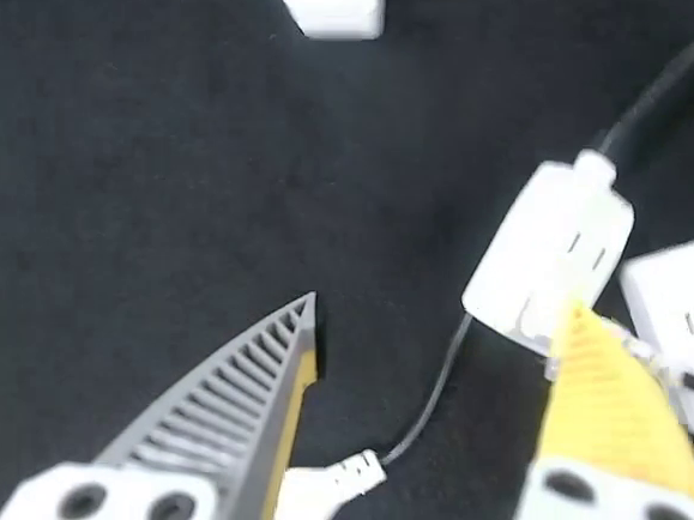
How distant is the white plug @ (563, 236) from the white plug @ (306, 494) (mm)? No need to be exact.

113 mm

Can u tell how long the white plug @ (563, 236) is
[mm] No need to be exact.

58 mm

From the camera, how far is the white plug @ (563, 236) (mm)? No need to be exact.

156 mm

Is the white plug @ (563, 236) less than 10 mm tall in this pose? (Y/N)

N

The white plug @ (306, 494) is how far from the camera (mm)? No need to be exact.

175 mm

